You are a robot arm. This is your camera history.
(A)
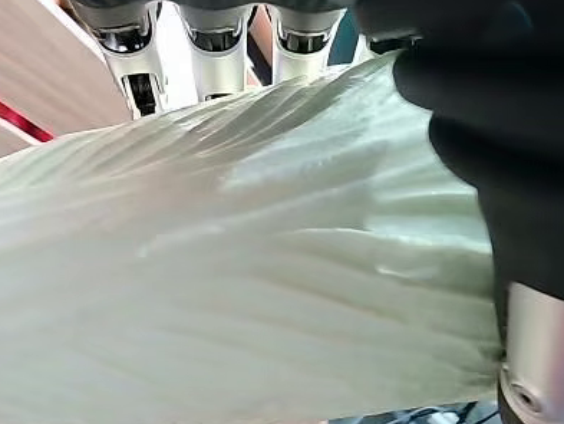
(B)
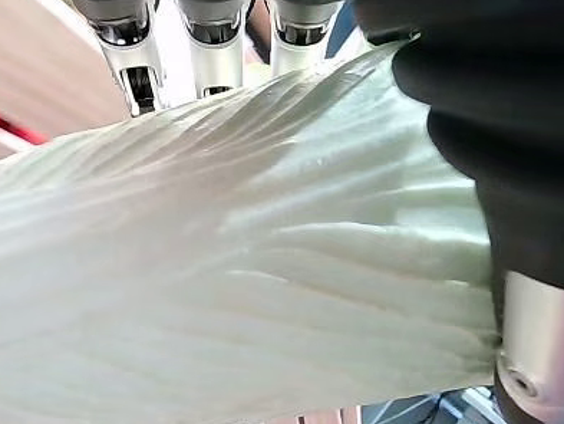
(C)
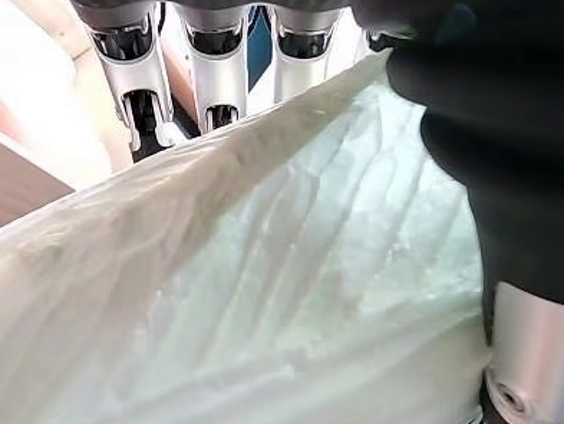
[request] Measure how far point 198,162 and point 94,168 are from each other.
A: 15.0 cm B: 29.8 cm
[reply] B
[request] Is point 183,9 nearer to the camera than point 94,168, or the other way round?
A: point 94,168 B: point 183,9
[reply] B
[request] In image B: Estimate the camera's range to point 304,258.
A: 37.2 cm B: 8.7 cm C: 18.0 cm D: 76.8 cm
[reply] B
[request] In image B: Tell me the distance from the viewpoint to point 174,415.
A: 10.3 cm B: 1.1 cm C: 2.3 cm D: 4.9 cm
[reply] A
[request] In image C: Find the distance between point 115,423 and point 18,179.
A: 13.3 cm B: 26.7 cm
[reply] B
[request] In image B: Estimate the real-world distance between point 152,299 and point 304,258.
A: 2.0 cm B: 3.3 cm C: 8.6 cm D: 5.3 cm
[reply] B
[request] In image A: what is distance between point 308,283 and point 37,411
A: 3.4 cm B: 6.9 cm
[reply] B
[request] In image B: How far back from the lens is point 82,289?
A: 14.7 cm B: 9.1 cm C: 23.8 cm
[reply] B
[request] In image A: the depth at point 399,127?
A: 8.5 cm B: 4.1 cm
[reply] A
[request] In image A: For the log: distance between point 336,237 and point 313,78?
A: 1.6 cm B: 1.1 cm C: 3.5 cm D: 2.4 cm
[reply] C
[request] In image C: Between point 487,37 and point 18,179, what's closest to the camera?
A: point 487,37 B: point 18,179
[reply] A
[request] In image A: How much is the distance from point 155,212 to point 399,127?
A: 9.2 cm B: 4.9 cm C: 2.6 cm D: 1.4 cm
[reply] B
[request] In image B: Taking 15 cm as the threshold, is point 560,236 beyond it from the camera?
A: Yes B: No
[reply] B
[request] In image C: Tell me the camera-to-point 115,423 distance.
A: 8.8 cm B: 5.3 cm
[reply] A
